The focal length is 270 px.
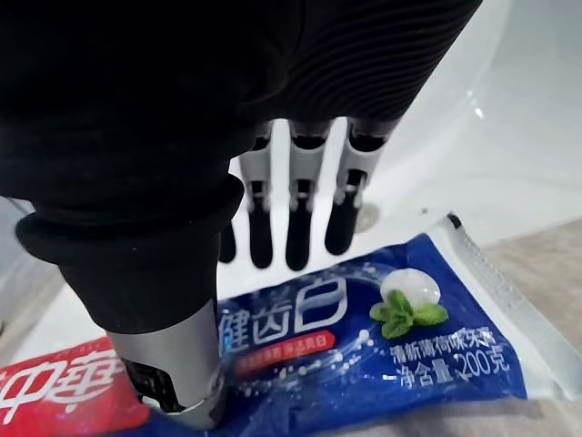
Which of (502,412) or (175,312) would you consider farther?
(502,412)

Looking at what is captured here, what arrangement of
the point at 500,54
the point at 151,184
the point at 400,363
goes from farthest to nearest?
the point at 500,54
the point at 400,363
the point at 151,184

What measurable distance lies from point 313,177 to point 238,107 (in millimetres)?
79

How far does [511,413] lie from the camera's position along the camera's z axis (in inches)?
3.58

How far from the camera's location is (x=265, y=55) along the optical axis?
0.04 m

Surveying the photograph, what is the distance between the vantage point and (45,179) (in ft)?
0.15

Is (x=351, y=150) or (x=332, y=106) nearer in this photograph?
(x=332, y=106)

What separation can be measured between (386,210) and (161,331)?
25.8 cm

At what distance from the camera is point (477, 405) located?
9.6 cm

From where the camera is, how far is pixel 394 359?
101 mm

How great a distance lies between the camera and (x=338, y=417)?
0.09 metres

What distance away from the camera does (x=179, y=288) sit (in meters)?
0.06

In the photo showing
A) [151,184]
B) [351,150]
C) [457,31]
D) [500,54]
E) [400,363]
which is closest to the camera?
[151,184]

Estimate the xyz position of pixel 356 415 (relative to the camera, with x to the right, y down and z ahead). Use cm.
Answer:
(2.4, 6.5, 9.4)

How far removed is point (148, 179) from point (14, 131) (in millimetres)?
21

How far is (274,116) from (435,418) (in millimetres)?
113

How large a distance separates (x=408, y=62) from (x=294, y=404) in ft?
0.34

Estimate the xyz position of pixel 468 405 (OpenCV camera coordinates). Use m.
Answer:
(0.065, 0.063, 0.097)

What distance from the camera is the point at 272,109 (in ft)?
0.21

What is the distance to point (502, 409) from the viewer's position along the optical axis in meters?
0.09

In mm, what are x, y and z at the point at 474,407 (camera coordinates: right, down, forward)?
(66, 64, 96)

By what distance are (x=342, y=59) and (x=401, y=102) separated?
1.74 inches

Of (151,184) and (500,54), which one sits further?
(500,54)
